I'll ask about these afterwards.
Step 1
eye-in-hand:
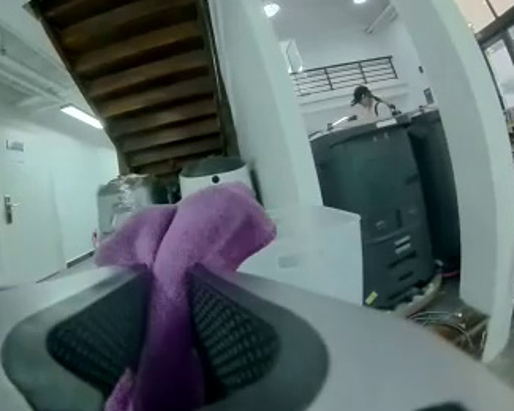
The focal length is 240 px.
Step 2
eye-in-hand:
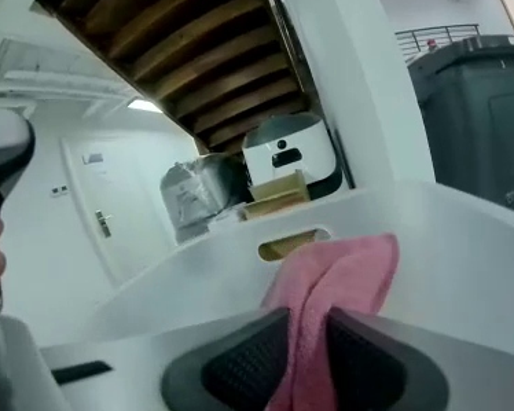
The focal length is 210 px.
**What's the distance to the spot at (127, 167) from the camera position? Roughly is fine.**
10 feet

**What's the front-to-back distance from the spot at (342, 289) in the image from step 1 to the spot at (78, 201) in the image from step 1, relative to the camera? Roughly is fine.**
9 feet

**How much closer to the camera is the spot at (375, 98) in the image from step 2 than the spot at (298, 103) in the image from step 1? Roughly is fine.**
2 feet

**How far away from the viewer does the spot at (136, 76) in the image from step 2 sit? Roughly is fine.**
5 feet

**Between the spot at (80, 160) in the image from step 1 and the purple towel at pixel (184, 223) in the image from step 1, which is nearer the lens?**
the purple towel at pixel (184, 223) in the image from step 1

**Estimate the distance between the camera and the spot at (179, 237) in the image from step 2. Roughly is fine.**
5 feet

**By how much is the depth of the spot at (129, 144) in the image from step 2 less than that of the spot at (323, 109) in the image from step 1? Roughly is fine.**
10 feet

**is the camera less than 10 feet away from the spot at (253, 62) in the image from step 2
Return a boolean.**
true

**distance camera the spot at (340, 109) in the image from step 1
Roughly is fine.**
20 feet

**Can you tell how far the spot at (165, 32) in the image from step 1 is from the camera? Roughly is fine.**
5 feet

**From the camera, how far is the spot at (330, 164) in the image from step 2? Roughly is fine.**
4 feet

